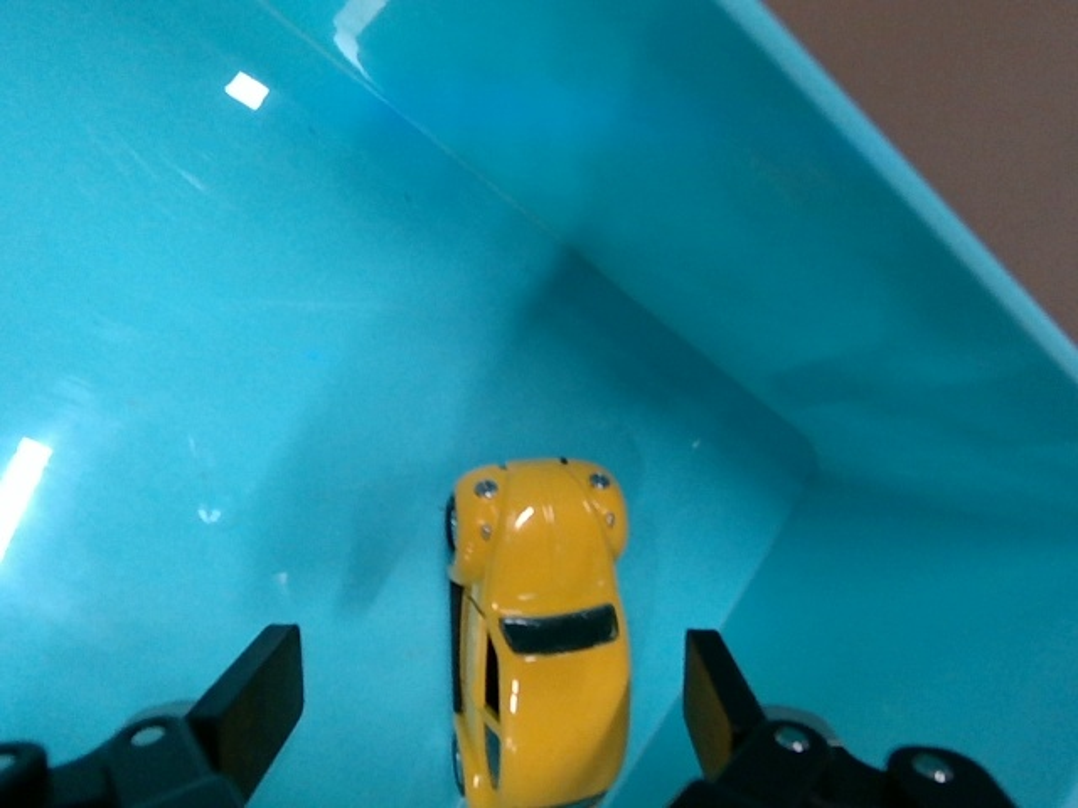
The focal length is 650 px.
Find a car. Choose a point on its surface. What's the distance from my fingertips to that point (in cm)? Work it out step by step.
Where the fingertips would meet: pixel (499, 643), depth ~ 16.4 cm
Car: pixel (536, 529), depth ~ 16.7 cm
Ahead = object depth - fingertip depth = 16.7 - 16.4 = 0.3 cm
Right of the fingertips ~ 0.9 cm
Down from the fingertips ~ -2.8 cm
Distance = sqrt(ahead**2 + right**2 + down**2) = sqrt(0.3**2 + 0.9**2 + (-2.8)**2) = 3.0 cm
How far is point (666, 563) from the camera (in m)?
0.206
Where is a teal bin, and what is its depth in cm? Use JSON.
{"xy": [342, 253], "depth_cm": 16.6}
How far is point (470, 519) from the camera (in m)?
0.166
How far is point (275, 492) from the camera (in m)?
0.167
